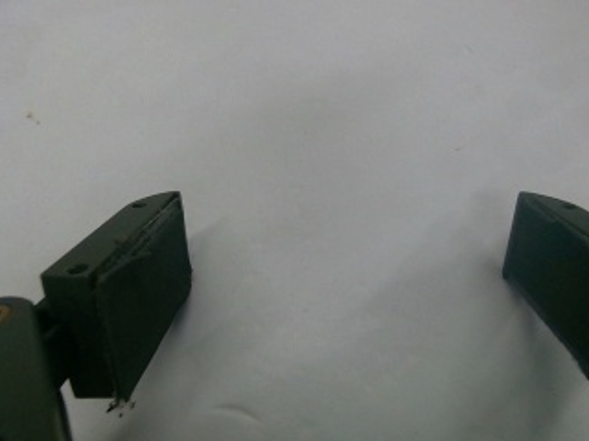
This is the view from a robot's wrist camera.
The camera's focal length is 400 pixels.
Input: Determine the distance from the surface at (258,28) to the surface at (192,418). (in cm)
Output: 12.2 centimeters
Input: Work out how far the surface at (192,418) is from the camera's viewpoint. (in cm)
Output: 9.1 centimeters
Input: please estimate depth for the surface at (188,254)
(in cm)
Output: 10.1 centimeters
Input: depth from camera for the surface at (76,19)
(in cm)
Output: 14.4 centimeters
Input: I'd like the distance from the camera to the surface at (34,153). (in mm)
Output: 121 millimeters
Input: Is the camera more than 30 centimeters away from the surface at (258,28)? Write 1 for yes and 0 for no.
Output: 0
